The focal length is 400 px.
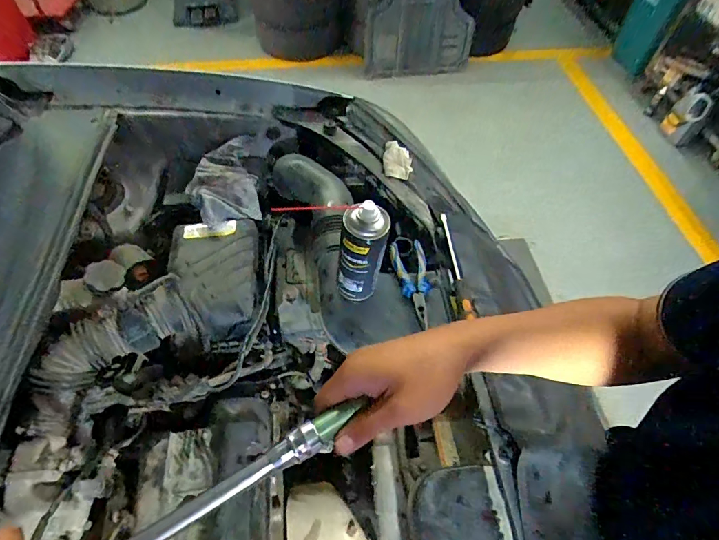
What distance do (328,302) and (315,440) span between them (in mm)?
341

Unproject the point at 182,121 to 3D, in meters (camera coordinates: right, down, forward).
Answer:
(-0.353, -0.296, 0.800)

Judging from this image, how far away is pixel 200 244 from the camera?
30.14 inches

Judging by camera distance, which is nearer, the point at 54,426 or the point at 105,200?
the point at 54,426

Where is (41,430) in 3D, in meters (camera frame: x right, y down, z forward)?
(-0.462, 0.233, 0.584)

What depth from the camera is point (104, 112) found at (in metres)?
0.796

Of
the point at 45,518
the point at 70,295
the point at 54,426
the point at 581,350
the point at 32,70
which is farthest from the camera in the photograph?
the point at 32,70

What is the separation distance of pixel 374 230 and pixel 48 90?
753 millimetres

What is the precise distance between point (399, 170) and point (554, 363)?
1.673ft

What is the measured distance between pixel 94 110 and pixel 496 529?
3.284ft

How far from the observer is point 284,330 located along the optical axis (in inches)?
28.31

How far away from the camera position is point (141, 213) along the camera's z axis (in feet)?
2.682

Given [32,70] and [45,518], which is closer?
[45,518]

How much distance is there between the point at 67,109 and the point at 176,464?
2.328ft

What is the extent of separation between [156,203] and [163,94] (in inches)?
8.98

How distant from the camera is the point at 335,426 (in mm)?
330

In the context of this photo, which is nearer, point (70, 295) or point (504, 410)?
point (504, 410)

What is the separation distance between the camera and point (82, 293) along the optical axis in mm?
683

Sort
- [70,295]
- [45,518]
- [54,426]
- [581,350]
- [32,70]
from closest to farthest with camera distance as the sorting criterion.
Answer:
1. [581,350]
2. [45,518]
3. [54,426]
4. [70,295]
5. [32,70]

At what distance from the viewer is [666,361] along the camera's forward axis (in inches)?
16.16

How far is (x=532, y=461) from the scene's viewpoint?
0.533 meters

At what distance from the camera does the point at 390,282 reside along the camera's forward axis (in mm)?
643

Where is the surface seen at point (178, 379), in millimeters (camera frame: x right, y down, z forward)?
(-315, 191, 699)
